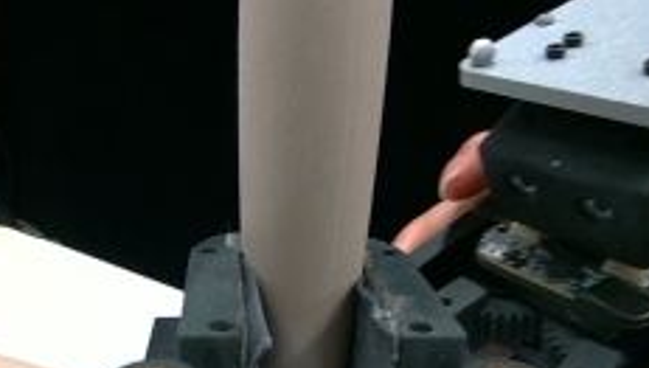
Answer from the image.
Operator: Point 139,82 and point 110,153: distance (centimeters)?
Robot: They're about 18.7 cm apart.
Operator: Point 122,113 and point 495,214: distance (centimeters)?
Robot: They're about 123.3 cm apart.
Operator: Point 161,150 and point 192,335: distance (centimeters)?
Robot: They're about 126.9 cm apart.
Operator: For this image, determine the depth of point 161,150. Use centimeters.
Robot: Maybe 129.3 cm.
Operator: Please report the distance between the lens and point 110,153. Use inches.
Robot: Depth: 52.7 in.
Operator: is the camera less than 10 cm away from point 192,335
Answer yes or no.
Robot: Yes
